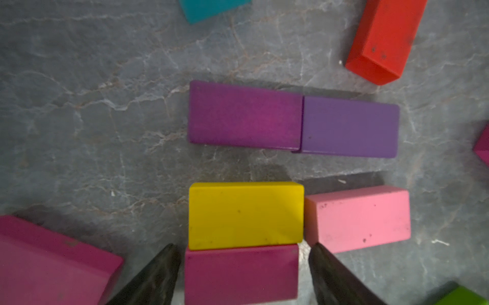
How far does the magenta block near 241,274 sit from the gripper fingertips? 1.1 centimeters.
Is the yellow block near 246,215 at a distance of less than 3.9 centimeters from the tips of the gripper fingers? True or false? True.
